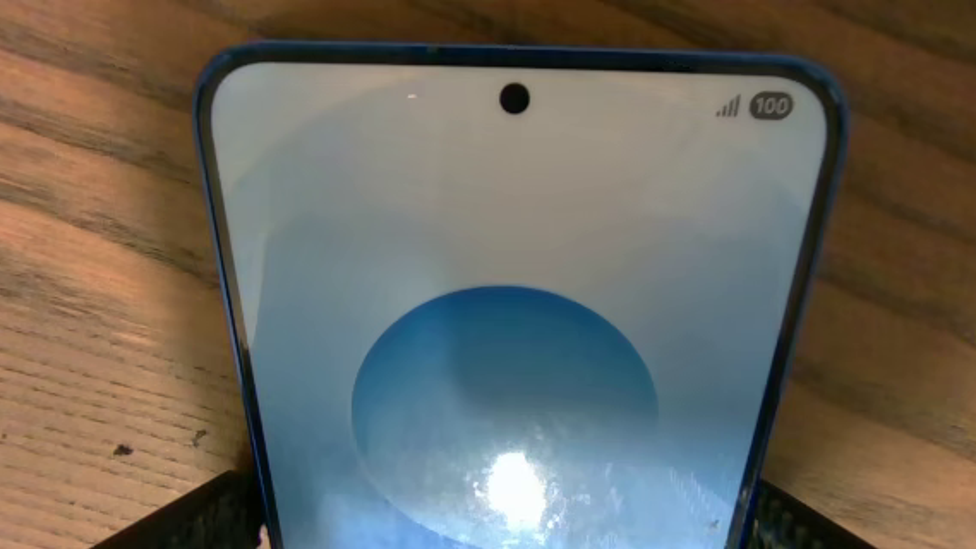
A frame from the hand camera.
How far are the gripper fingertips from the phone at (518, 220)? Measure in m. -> 0.053 metres.
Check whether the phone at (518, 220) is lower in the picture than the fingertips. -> No.
